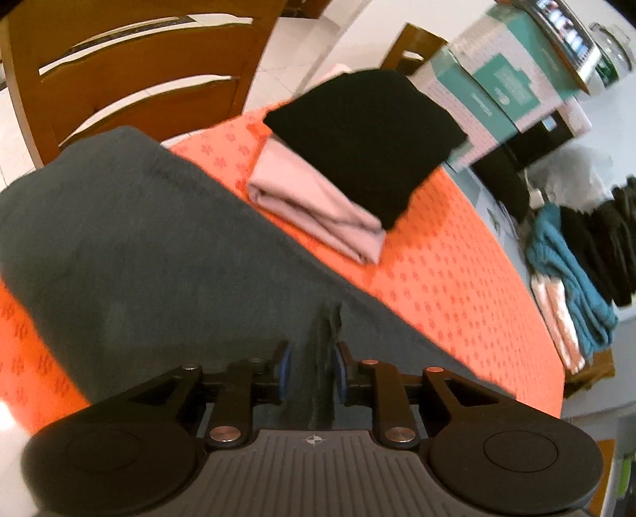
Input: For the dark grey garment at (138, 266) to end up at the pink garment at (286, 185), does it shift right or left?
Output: Right
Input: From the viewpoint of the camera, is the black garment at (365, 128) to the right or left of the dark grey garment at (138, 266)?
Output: Right
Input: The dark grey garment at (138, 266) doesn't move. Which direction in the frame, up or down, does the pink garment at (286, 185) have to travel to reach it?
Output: Down
